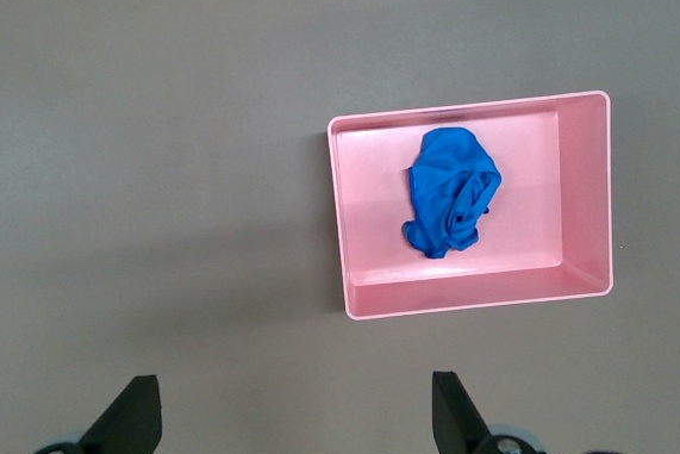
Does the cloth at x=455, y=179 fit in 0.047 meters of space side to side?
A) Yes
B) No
B
